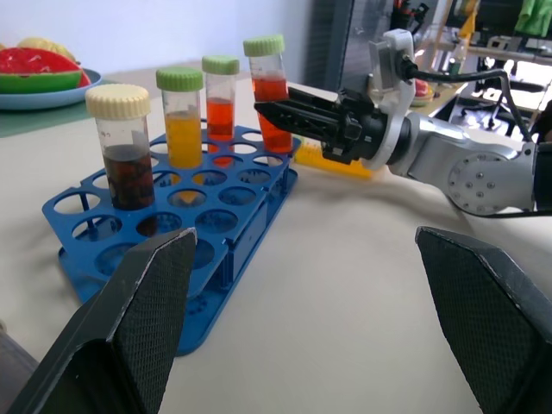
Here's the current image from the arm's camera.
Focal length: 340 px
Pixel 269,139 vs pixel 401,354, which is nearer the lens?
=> pixel 401,354
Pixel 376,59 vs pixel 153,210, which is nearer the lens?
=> pixel 153,210
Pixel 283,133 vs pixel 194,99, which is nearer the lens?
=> pixel 194,99
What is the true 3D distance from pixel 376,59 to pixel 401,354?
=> 24.1 cm
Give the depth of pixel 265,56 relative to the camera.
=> 28.1 cm
